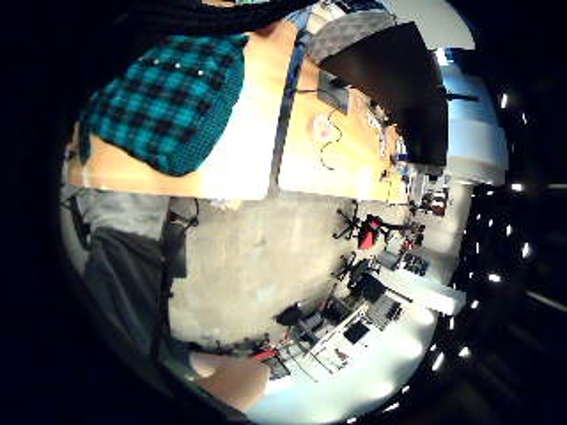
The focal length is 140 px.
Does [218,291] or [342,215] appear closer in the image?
[218,291]

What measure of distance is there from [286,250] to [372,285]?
223.2 cm

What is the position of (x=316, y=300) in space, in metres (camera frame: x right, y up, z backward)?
(0.589, -2.100, -2.222)

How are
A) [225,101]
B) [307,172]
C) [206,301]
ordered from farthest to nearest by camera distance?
[206,301] > [307,172] > [225,101]

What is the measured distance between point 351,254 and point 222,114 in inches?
118.61

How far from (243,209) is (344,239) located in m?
1.83

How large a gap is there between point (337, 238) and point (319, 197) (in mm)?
786

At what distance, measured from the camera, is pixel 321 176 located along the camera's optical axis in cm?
59.9

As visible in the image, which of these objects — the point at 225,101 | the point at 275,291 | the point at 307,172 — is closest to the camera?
the point at 225,101

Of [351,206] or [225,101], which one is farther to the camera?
[351,206]

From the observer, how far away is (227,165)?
1.131 ft

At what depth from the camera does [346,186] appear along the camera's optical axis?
70.6 centimetres

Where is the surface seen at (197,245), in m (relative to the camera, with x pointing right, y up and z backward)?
(-0.847, -0.494, -1.114)

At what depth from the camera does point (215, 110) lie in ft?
0.93

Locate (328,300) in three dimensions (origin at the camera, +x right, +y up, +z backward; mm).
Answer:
(972, -2452, -2550)

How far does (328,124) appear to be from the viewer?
54.1 cm

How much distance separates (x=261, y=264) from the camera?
58.01 inches

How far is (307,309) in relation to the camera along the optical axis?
2161 millimetres

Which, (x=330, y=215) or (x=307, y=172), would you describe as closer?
(x=307, y=172)

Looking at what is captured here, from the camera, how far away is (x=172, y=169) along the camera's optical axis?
257 mm

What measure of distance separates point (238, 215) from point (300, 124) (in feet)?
3.42

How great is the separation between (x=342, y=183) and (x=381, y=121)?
710 millimetres

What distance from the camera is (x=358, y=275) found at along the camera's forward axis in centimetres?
218.0
